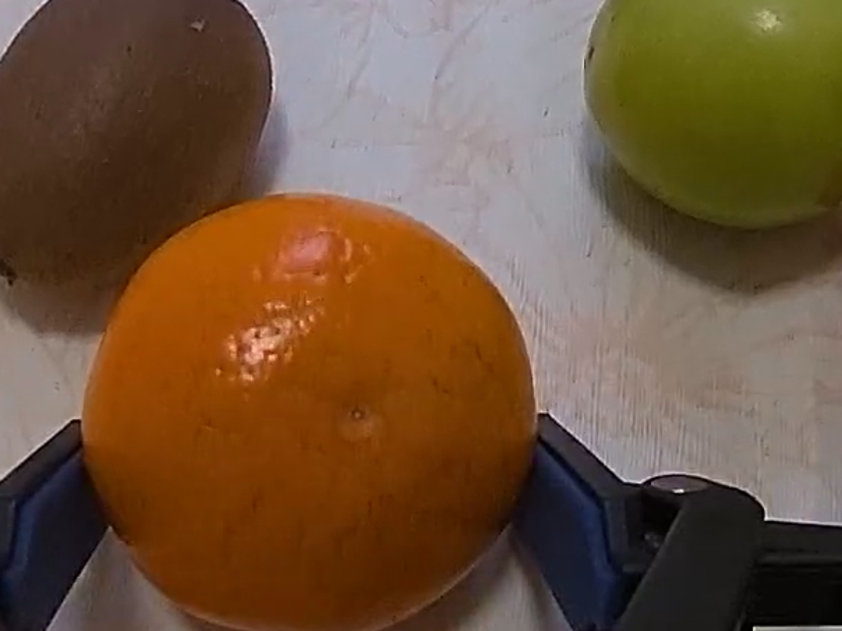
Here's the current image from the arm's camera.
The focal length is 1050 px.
range to the kiwi: 16.8 cm.
range to the apple seen at column 735, row 60: 15.2 cm.
range to the large orange seen at column 310, row 411: 11.5 cm.
required jaw opening for the large orange seen at column 310, row 411: 5.5 cm.
